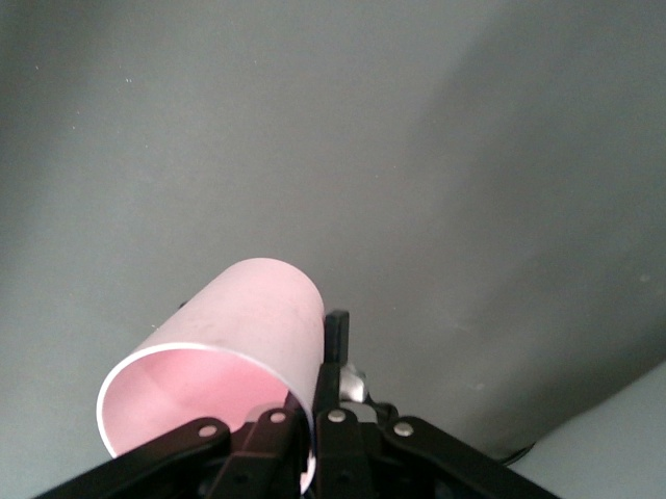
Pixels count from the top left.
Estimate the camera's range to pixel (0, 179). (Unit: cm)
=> 55 centimeters
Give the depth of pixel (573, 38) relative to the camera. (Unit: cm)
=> 47 centimeters
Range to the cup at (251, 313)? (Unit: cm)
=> 14 centimeters
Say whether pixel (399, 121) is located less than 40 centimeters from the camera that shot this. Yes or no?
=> no
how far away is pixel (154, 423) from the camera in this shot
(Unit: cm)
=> 15 centimeters
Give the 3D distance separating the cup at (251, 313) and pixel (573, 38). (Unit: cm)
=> 52 centimeters
